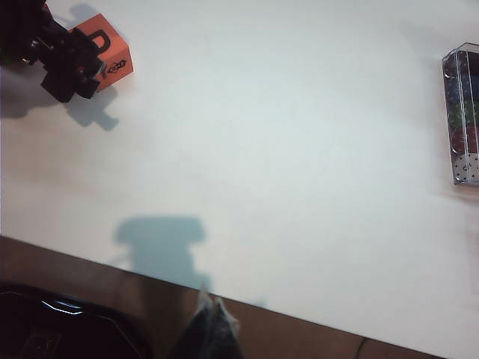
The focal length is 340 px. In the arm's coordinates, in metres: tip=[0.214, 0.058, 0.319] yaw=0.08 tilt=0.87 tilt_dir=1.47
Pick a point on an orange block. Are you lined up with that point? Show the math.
Orange block: at (115, 55)
Going straight down, the gripper lands at: (180, 288)
Error right in the image ≈ -0.090 m
Error up in the image ≈ 0.241 m
Image right, in the arm's axes = (cos(yaw), sin(yaw)) = (cos(0.08), sin(0.08)) = (0.997, 0.080)
Image up, in the arm's axes = (-sin(yaw), cos(yaw)) = (-0.080, 0.997)
Move = error right × image right + error up × image up = -0.090 × (0.997, 0.080) + 0.241 × (-0.080, 0.997) = (-0.109, 0.233) m
New position = tip + move = (0.214, 0.058) + (-0.109, 0.233) = (0.105, 0.291) m
Distance to move = √((-0.109)² + 0.233²) = 0.257 m
Lined up (within 0.02 m)? 0.257 ≥ 0.02, so no
